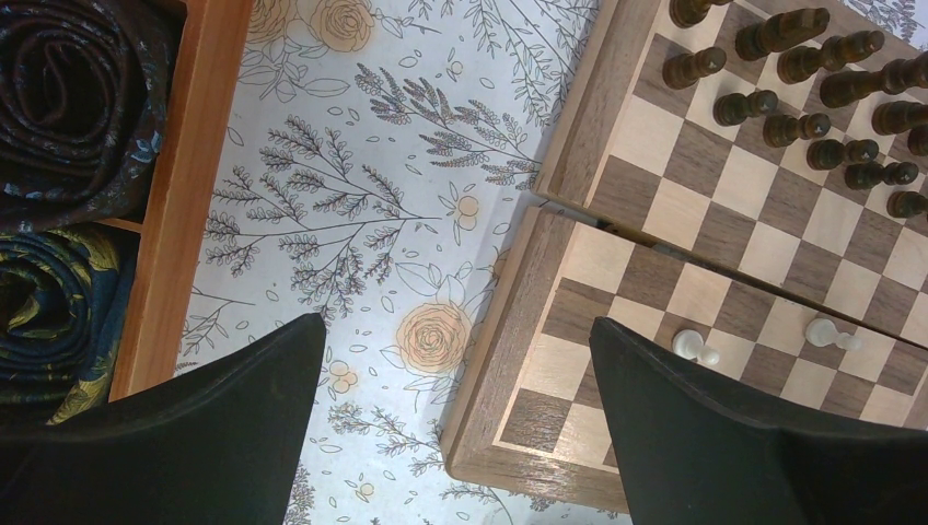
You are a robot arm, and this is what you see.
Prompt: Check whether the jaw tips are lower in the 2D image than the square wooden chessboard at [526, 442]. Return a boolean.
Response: false

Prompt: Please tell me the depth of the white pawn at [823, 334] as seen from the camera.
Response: ~25.9 centimetres

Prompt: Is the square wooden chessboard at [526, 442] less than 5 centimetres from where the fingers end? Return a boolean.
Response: false

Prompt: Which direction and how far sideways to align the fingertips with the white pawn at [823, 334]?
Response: 20.1 centimetres right

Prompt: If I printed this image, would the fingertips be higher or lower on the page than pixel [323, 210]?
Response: lower

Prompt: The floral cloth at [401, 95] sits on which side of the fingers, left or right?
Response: left

